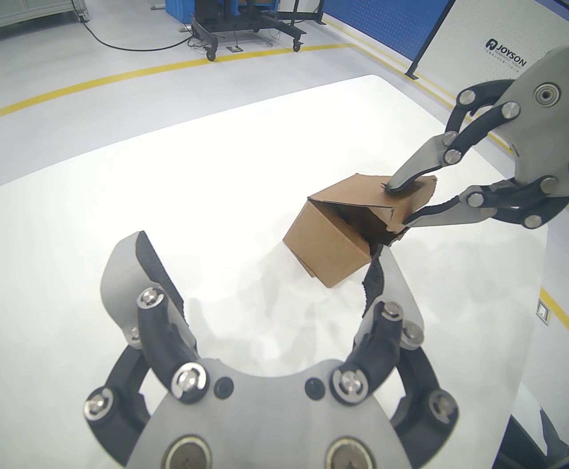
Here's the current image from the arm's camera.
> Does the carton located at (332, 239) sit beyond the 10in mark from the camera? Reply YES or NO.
NO
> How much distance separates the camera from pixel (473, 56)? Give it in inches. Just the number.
73.6
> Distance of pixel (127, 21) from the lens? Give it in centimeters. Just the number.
184.7
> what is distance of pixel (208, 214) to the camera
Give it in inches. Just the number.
10.2
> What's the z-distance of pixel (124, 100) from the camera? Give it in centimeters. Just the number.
126.3
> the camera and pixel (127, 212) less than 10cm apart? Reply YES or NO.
NO
